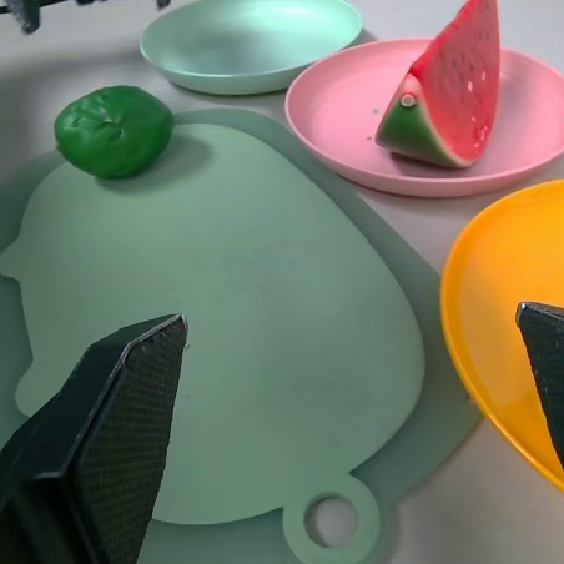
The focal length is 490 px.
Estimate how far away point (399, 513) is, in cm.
17.4
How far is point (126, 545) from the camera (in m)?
0.069
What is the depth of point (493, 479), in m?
0.180
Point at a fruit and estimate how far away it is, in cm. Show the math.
Pixel: (114, 131)
Edge pixels: (77, 166), (149, 94)
Span in pixels = sqrt((149 - 77)^2 + (166 - 94)^2) = 102 px
Actual span ≈ 6.4 cm
Distance = focal length * actual span / span in pixels = 490 * 6.4 / 102 = 30.7 cm
